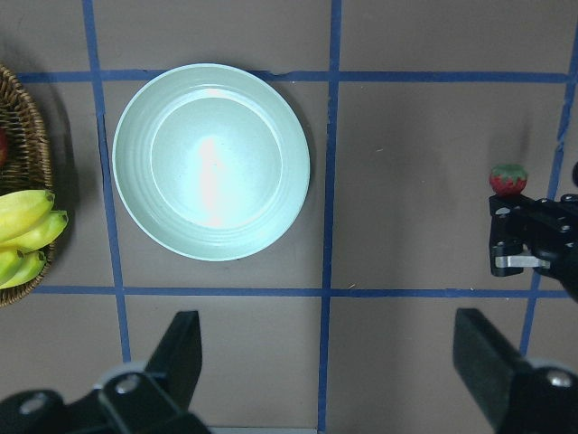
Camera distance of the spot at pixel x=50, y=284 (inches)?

About 19.2 in

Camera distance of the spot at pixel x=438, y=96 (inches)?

About 16.8 in

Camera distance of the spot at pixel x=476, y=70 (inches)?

About 16.5 in

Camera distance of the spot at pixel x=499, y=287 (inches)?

About 19.1 in

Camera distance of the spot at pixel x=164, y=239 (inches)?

About 17.6 in

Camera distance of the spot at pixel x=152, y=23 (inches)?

About 16.1 in

